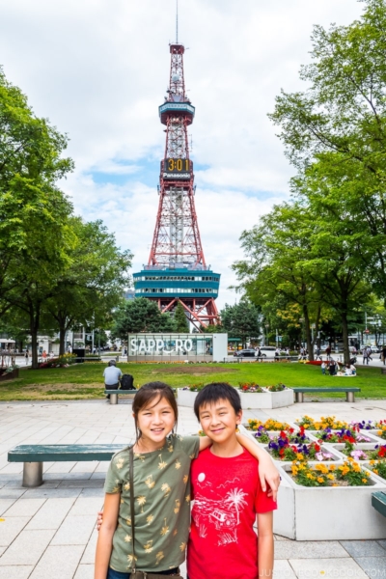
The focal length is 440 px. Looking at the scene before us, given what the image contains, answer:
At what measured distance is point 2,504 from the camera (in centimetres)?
540

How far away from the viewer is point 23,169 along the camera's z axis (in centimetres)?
1717

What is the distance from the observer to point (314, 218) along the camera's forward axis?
26188 mm

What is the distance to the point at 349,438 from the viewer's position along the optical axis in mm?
5992

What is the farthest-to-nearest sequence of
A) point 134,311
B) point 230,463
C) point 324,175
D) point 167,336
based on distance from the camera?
point 134,311 → point 167,336 → point 324,175 → point 230,463

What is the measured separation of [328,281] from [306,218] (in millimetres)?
3937

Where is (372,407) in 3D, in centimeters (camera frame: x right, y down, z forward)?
(526, 346, 1300)

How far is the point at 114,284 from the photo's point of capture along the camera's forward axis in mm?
32062

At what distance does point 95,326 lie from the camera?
134 ft

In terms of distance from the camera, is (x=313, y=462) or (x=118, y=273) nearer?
(x=313, y=462)

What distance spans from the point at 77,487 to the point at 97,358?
37.3m

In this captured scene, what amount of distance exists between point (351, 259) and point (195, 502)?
21.1 meters

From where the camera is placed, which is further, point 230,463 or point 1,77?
point 1,77

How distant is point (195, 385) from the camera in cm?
1359

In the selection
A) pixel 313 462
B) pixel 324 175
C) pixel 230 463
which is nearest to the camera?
pixel 230 463

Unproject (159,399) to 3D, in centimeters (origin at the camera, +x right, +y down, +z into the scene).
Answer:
(-18, 58, 234)

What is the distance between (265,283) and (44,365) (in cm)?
1679

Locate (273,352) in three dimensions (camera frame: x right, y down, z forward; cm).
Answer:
(972, 763, 5366)

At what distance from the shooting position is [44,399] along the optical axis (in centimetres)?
1499

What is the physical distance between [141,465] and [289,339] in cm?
6257

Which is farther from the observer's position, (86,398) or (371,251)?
(371,251)

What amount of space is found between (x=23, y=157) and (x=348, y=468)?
16059 millimetres

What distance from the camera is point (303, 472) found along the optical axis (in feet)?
15.1
